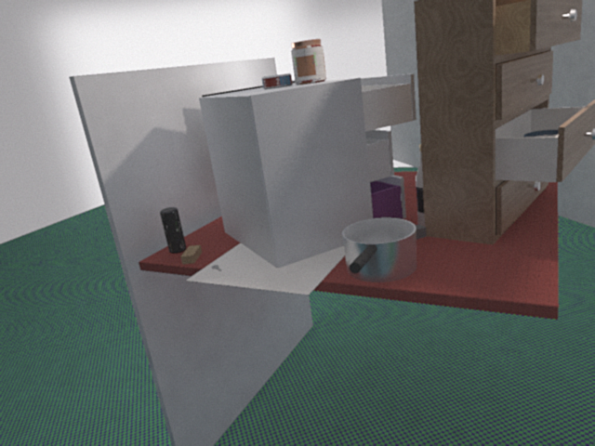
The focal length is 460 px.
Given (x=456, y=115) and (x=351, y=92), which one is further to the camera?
(x=351, y=92)

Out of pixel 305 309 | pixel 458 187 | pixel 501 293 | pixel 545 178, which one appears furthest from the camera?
pixel 305 309

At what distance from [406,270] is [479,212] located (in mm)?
263

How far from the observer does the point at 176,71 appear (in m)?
1.542

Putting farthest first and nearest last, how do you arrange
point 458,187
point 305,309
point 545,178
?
1. point 305,309
2. point 458,187
3. point 545,178

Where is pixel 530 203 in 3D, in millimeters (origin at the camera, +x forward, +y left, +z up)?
(1380, -696, 57)

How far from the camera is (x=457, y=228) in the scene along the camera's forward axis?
3.903ft

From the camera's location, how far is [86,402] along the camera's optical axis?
214.5 centimetres

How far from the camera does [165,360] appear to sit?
1548 millimetres

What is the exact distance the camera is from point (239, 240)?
1.406 m

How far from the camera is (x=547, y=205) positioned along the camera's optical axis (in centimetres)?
135.1

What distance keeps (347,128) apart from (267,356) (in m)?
1.285

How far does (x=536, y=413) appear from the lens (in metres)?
1.724

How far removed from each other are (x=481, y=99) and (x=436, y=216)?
0.317 meters

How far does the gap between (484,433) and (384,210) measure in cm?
96.3

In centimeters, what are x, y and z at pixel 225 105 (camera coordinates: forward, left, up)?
(120.0, 18.7, 30.6)

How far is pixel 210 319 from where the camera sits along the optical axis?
1746 millimetres

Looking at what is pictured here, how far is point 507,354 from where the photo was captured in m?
2.066

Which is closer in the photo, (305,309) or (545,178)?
(545,178)

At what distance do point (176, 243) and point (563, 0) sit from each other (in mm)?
1197

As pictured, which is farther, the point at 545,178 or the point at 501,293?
the point at 545,178

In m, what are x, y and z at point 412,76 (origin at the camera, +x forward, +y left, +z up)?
(1.272, -0.316, 0.403)

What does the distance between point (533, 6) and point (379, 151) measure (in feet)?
1.595
